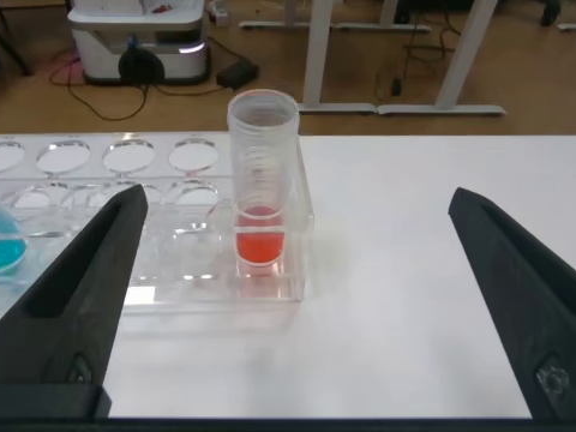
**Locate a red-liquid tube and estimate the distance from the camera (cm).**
x=262, y=180, 17.7 centimeters

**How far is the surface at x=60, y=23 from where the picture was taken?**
219.4 centimeters.

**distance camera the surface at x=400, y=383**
20.5 centimeters.

